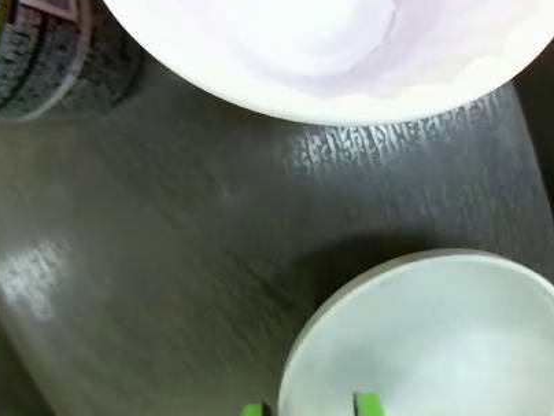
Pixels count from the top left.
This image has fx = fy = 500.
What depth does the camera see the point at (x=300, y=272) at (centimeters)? 20.0 cm, roughly.
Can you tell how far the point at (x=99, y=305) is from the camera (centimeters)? 19.6 cm or so.
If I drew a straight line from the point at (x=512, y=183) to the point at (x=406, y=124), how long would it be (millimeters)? Roughly 55 mm.
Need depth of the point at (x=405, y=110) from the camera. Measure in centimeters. Approximately 9.1 cm.
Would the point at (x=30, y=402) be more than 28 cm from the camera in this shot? no
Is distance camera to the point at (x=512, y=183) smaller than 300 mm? yes
